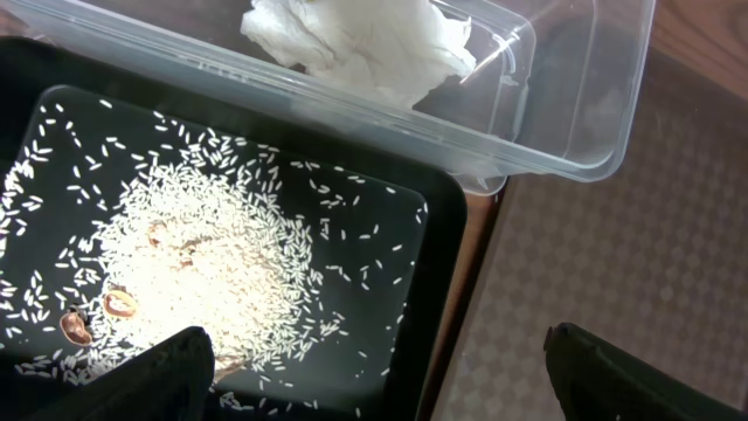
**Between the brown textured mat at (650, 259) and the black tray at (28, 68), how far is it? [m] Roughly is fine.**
The distance is about 0.44 metres.

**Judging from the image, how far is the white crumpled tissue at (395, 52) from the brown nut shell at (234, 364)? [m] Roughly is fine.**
Looks like 0.22 metres.

